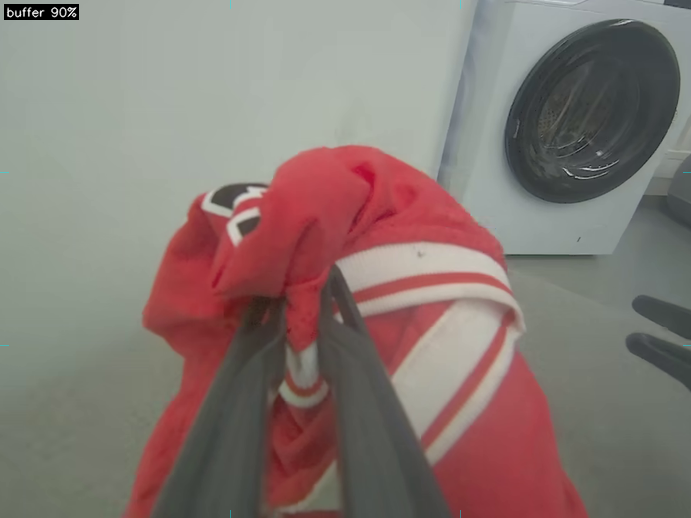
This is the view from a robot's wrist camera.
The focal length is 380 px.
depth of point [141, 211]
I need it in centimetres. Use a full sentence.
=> In camera coordinates, point [141, 211] has a depth of 45.2 cm.
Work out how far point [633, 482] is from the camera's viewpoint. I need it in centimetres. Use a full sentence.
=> Point [633, 482] lies at roughly 29.5 cm from the camera.
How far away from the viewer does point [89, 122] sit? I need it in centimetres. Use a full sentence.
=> The camera sees point [89, 122] at a depth of 37.5 cm.
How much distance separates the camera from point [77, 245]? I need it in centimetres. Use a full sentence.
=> The range from the camera to point [77, 245] is 41.2 cm.
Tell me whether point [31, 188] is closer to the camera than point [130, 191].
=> yes
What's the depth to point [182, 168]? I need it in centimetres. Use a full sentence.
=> The distance between the lens and point [182, 168] is 46.8 cm.
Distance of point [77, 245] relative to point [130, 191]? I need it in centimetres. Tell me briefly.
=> Straight-line distance, point [130, 191] to point [77, 245]: 8.6 cm.
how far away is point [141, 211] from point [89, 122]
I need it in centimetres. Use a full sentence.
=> The distance from point [89, 122] to point [141, 211] is 11.6 cm.
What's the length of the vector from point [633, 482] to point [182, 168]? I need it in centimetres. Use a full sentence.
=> A straight line from point [633, 482] to point [182, 168] would be 54.4 cm long.
